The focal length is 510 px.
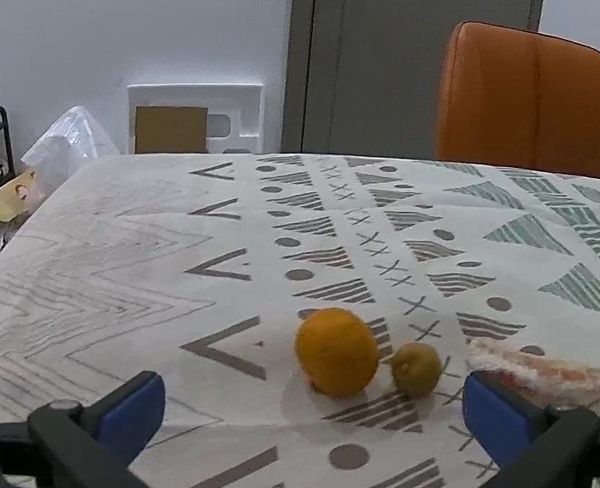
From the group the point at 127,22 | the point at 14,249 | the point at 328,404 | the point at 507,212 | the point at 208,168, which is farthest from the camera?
the point at 127,22

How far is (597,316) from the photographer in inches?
11.94

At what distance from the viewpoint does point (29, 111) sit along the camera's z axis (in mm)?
1552

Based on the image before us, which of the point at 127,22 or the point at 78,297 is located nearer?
the point at 78,297

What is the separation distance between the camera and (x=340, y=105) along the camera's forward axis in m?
1.666

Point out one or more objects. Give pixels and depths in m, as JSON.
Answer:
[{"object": "orange chair", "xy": [542, 107], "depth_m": 0.792}, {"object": "small brownish fruit", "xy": [416, 368], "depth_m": 0.235}, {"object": "rack", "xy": [8, 142], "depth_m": 1.555}, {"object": "peeled citrus segment", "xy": [549, 382], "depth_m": 0.230}]

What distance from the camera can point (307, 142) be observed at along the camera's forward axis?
1.720 m

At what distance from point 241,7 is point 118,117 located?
54.4 centimetres

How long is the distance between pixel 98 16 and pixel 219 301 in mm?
1507

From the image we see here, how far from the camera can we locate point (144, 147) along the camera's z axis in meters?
1.610

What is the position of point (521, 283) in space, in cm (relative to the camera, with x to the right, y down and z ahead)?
(15.4, 2.7, 33.3)

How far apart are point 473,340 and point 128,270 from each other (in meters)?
0.216

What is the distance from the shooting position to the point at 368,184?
1.533ft

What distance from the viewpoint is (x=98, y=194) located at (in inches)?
16.49

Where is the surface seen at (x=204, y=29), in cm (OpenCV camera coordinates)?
(-30.5, -67.9, 150.8)

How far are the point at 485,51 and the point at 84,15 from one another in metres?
1.292

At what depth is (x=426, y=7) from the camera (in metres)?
1.524
